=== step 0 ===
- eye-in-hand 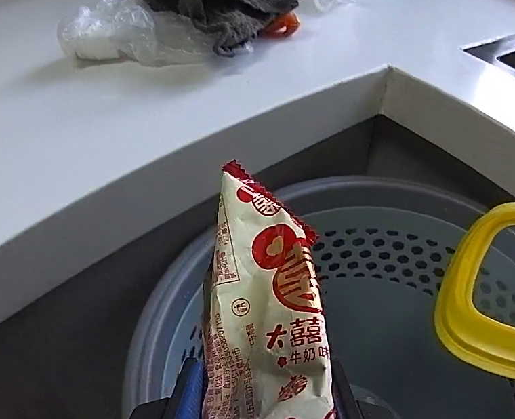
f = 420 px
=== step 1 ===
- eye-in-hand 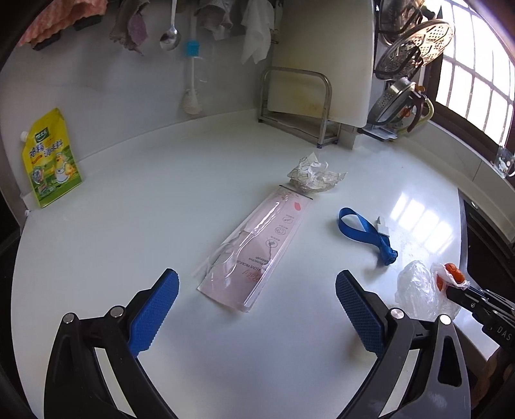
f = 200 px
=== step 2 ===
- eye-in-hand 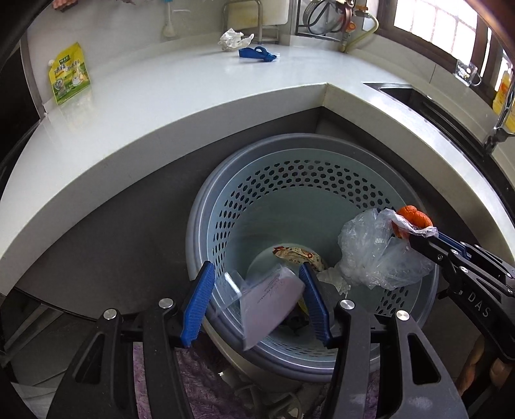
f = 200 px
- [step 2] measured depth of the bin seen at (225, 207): 22 centimetres
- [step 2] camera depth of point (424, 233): 12 centimetres
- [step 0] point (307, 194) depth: 25 centimetres
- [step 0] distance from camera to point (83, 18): 23 centimetres
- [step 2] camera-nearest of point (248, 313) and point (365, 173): Point (248, 313)
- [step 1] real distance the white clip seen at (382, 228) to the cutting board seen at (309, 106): 31 centimetres
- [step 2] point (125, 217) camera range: 16 centimetres
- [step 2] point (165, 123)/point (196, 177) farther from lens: Point (196, 177)
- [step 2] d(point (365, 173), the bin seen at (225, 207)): 19 centimetres
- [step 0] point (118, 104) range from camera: 21 centimetres
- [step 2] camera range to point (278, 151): 23 centimetres
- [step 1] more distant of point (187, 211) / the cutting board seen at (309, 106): The cutting board seen at (309, 106)
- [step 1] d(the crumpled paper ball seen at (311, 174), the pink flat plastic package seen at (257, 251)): 11 centimetres
